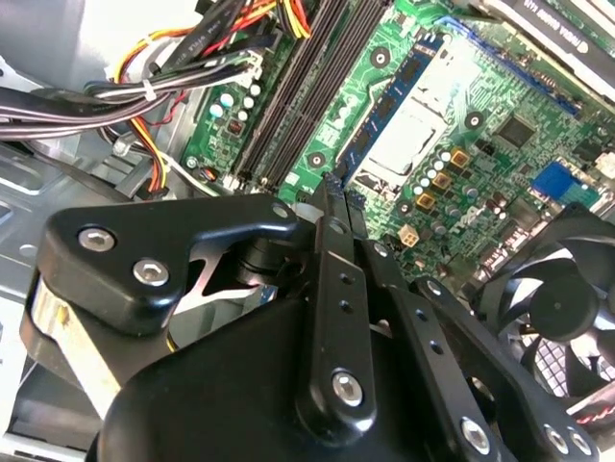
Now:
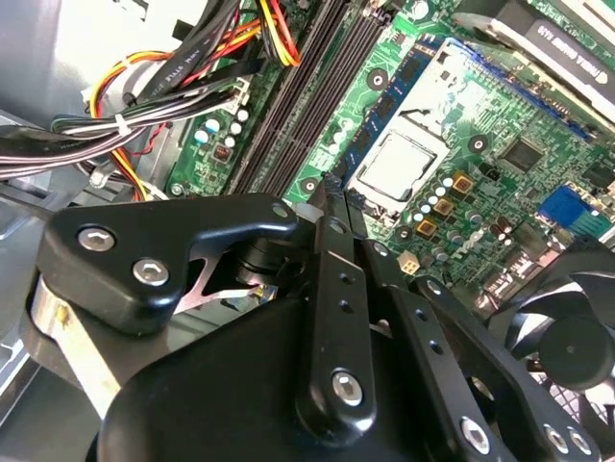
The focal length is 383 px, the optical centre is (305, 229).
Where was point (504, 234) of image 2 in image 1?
[499, 208]
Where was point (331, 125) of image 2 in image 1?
[336, 101]
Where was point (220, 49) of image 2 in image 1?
[238, 22]
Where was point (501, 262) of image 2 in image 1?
[496, 236]
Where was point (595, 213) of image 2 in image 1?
[584, 186]
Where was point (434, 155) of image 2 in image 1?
[433, 130]
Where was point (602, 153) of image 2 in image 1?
[590, 130]
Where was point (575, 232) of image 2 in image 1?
[565, 204]
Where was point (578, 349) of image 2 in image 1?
[564, 305]
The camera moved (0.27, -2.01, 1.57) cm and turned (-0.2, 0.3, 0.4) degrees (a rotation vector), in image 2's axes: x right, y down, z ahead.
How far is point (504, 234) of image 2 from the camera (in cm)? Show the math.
Same point in image 1: (499, 208)
Lens distortion: small
Corrected for the turn = (499, 208) rotated by (0.2, -0.3, -0.4) degrees = (496, 205)
Parallax in y = 205 − 234 = -29 px
Pixels from centre = 205 − 229 = -24 px
Depth = (focal length × move down − pixels from centre × move ahead) / parallax = (383 × (-2.01) − (-24) × 1.57) / (-29) = (-769.83 − (-37.68)) / (-29) = -732.15 / (-29) = 25.2 cm
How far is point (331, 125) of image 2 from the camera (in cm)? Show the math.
Same point in image 1: (336, 101)
Lens distortion: small
Corrected for the turn = (336, 101) rotated by (0.2, -0.3, -0.4) degrees = (333, 99)
Parallax in y = 99 − 125 = -26 px
Pixels from centre = 99 − 229 = -130 px
Depth = (focal length × move down − pixels from centre × move ahead) / parallax = (383 × (-2.01) − (-130) × 1.57) / (-26) = (-769.83 − (-204.1)) / (-26) = -565.73 / (-26) = 21.8 cm
